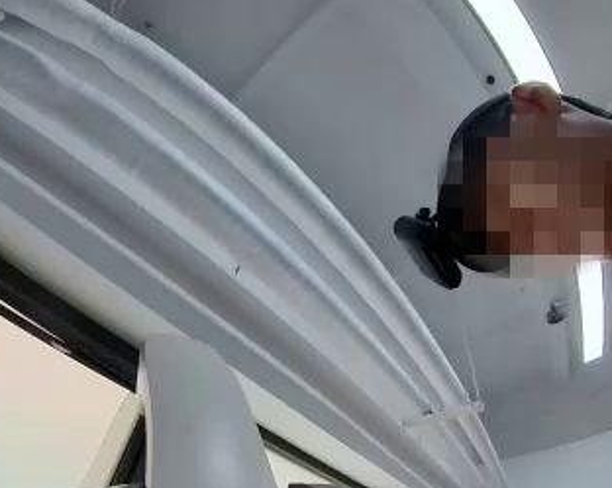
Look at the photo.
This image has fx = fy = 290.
**If I'm looking through this camera, how far away is the spot at (308, 136)? Write numbers in words.**
one hundred seventy centimetres

**Length of the straight line joining the spot at (442, 377) and the spot at (487, 389)? Write numbers in words.**
one hundred eighty-nine centimetres

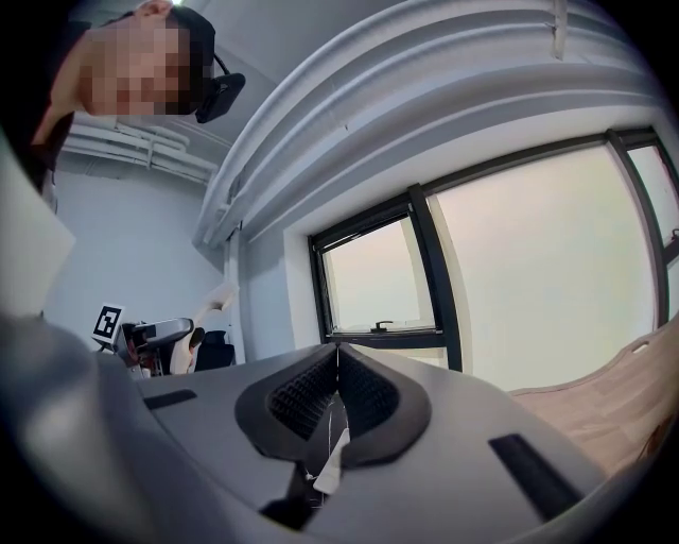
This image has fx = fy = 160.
**If I'm looking through this camera, how far away is the spot at (326, 123)? Write numbers in words.**
sixty centimetres

**Length of the straight line joining the spot at (390, 267) and the spot at (256, 330)? Write numbers in words.**
one hundred thirty-six centimetres

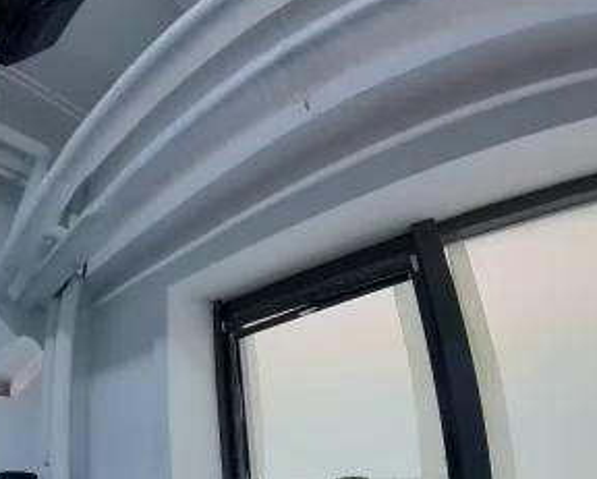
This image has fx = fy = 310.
**If I'm looking through this camera, how far away is the spot at (262, 110)? Write numbers in words.**
eighty-five centimetres

**Length of the straight line joining the spot at (25, 467) and the spot at (496, 293)? Write numbers in words.**
two hundred twenty-eight centimetres

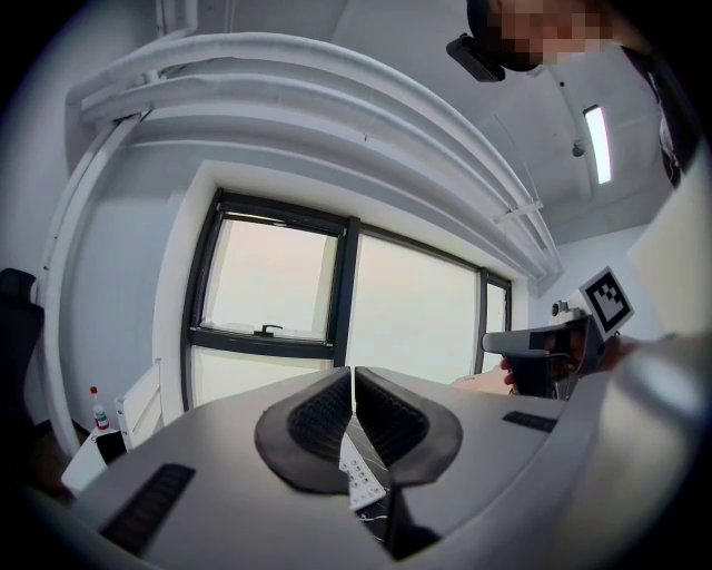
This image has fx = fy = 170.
**If I'm looking through this camera, how far away is the spot at (349, 340)? Write numbers in words.**
one hundred ten centimetres

**Length of the straight line joining the spot at (451, 225) and the spot at (407, 222)? Write numbers in words.**
thirty-seven centimetres

